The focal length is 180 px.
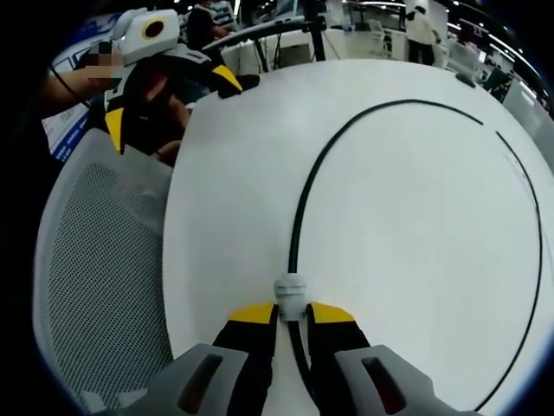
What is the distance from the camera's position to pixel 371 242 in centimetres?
13.3

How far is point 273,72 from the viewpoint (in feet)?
1.198

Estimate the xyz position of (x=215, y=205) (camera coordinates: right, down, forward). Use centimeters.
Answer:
(-7.2, -1.1, 18.3)

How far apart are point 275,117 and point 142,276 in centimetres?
27.7

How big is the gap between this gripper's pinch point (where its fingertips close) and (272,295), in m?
0.015

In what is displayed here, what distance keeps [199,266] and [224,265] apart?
0.028 meters

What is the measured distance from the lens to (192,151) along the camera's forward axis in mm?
249

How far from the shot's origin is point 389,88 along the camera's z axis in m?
0.247

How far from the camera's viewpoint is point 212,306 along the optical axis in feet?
0.436

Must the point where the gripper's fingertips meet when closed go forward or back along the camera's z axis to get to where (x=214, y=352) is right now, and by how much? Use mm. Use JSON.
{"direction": "back", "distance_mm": 75}

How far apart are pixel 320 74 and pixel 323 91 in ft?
0.357

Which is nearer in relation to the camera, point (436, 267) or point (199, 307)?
point (436, 267)

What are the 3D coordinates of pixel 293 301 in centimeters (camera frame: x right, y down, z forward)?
(0.6, 5.5, 10.9)

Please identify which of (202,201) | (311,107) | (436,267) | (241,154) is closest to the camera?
(436,267)

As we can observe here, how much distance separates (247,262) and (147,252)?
0.138m

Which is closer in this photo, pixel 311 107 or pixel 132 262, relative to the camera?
pixel 132 262

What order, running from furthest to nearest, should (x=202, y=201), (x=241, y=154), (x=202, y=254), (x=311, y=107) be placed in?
(x=311, y=107) → (x=241, y=154) → (x=202, y=201) → (x=202, y=254)

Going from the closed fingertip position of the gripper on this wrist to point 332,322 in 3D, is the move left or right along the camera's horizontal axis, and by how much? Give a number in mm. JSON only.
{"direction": "right", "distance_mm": 20}

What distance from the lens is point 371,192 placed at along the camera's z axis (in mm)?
154

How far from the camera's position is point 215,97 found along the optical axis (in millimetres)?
352

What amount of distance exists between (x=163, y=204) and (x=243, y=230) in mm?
146

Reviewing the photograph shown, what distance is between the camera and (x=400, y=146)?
0.174m

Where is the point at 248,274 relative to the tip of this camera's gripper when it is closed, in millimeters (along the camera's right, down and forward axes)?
(-33, -15, 16)

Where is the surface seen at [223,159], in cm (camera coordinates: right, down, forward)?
(-7.8, -7.1, 21.8)

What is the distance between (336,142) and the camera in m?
0.193

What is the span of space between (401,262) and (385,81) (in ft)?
1.210

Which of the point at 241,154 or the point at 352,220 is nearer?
the point at 352,220
